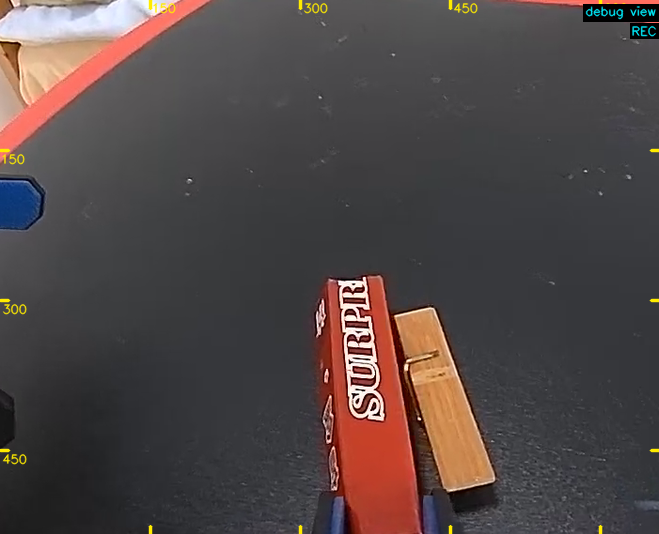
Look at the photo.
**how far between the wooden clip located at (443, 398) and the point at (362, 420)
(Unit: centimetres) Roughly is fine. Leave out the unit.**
2

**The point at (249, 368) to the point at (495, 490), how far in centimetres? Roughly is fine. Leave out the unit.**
8

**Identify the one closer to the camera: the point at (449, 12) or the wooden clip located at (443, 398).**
wooden clip located at (443, 398)

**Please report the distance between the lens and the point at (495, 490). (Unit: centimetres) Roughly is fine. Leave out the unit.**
13

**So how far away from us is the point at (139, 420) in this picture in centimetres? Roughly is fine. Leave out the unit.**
16

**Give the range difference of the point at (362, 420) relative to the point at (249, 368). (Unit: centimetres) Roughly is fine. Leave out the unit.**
-4

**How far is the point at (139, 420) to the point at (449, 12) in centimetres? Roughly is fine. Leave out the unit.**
28

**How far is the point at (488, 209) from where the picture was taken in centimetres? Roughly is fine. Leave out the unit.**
19

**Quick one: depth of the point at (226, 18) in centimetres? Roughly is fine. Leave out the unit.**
38

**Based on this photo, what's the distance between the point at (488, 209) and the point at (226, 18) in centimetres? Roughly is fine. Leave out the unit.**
27

